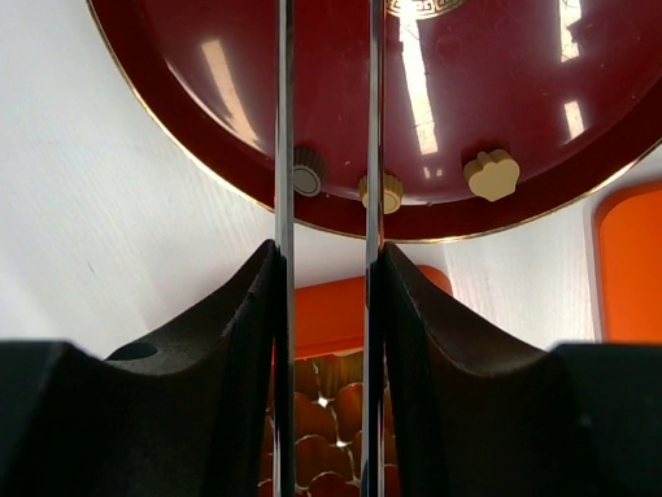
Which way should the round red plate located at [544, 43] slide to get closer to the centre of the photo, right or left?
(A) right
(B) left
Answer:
B
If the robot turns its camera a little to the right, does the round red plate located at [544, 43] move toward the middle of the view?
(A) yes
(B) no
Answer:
A
